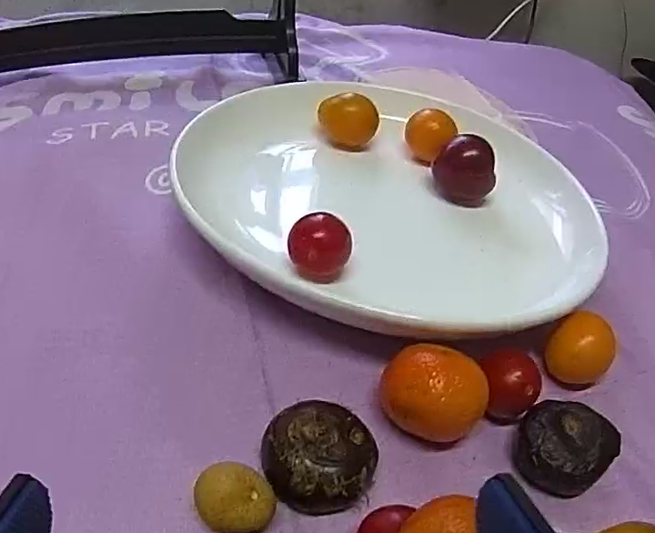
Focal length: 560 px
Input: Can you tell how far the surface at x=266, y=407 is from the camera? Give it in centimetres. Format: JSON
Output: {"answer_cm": 22}
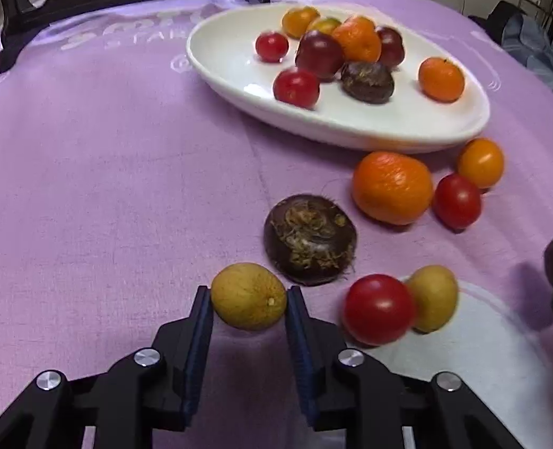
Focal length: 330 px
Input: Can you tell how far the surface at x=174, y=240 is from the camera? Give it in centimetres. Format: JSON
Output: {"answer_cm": 15}
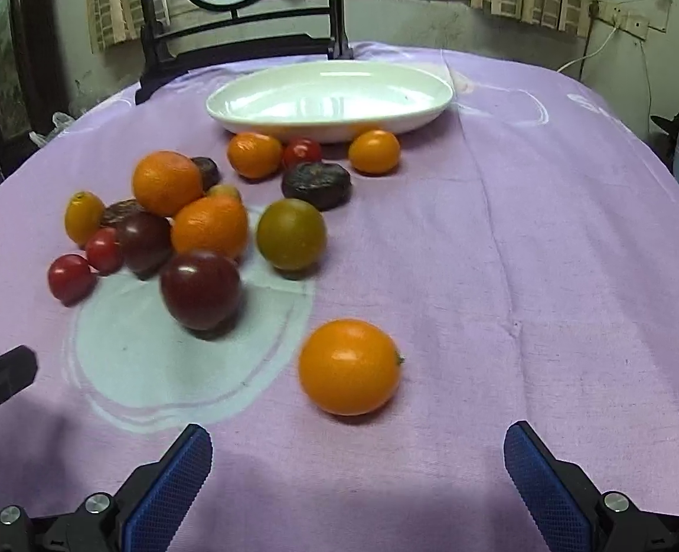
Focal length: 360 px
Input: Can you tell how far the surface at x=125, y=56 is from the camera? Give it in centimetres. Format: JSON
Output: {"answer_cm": 109}
